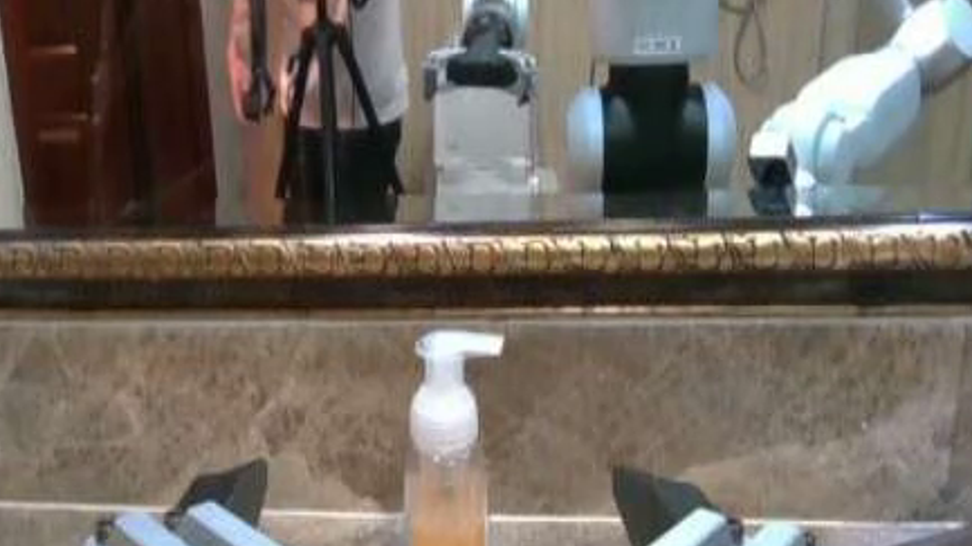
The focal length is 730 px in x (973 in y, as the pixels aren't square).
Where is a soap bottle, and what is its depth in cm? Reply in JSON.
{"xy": [447, 513], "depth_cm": 43.1}
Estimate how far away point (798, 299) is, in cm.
50.4
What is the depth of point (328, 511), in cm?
57.5
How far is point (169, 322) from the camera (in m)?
0.55
